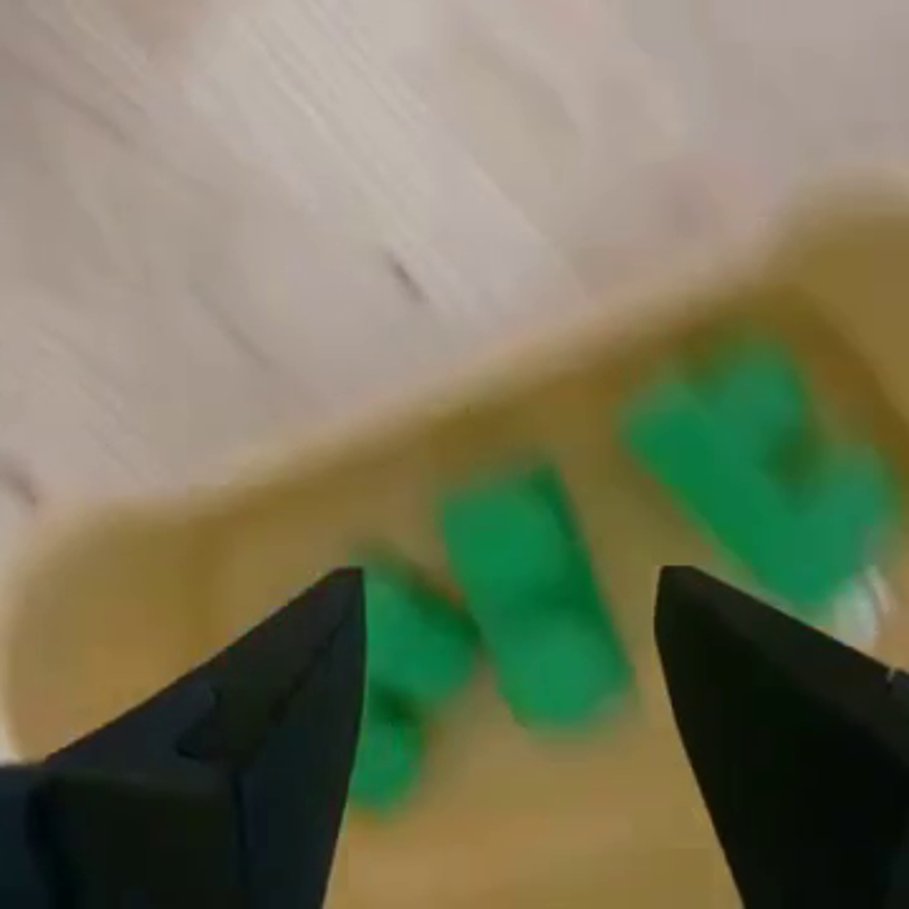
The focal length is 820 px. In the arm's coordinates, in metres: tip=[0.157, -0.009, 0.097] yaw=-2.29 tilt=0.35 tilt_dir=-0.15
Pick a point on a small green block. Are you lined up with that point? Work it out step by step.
Small green block: pixel (521, 566)
Spot straight below the gripper: (547, 522)
Gap right in the picture: about -0.006 m
Gap up in the picture: about -0.010 m
Picture right, in the arm's axes = (cos(yaw), sin(yaw)) = (cos(-2.29), sin(-2.29)) = (-0.659, -0.752)
Picture up, in the arm's axes = (-sin(yaw), cos(yaw)) = (0.752, -0.659)
Move = gap right * picture right + gap up * picture up = -0.006 * (-0.659, -0.752) + (-0.010) * (0.752, -0.659) = (-0.004, 0.011) m
Goal = tip + move = (0.157, -0.009) + (-0.004, 0.011) = (0.153, 0.002) m
Distance to move = sqrt((-0.004)^2 + 0.011^2) = 0.012 m
Lined up (within 0.02 m)? 0.012 < 0.02, so yes
